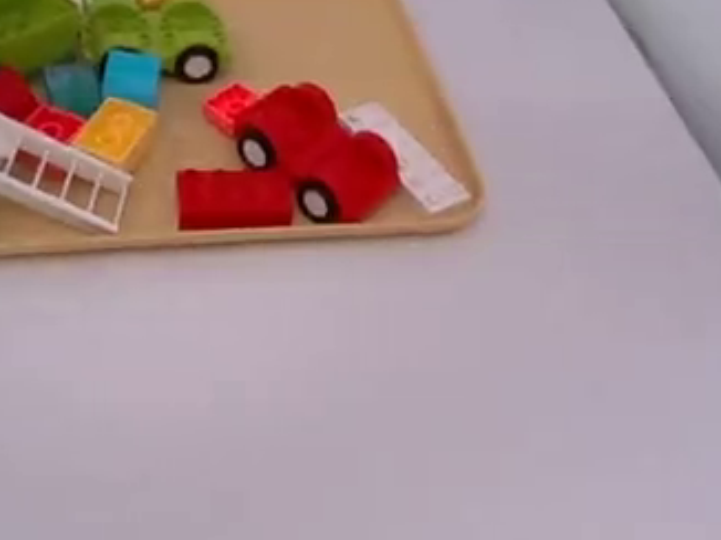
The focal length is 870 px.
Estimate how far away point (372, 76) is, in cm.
59.1
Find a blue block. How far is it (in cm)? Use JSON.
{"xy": [129, 71], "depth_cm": 52.5}
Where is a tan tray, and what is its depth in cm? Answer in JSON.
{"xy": [330, 27], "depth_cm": 62.0}
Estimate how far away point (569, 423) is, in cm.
44.2
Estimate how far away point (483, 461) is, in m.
0.423
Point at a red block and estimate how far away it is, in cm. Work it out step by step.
Pixel: (213, 198)
Edges: (178, 200), (293, 200)
Size in pixels = 293 - 178 = 115 px
Physical size ≈ 6.4 cm
Distance from the camera = focal length * physical size / size in pixels = 870 * 6.4 / 115 = 48.4 cm
